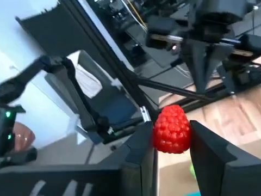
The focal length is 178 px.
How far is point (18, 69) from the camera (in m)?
2.309
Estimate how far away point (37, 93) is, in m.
2.566
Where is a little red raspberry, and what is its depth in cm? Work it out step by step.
Location: (171, 129)
Opposite edges: (172, 104), (172, 153)
Span in the image = 153 - 104 = 49 px
Real span ≈ 2.8 cm
Distance from the camera = focal length × real span / span in the image = 178 × 2.8 / 49 = 10.2 cm
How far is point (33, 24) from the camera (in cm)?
239.7
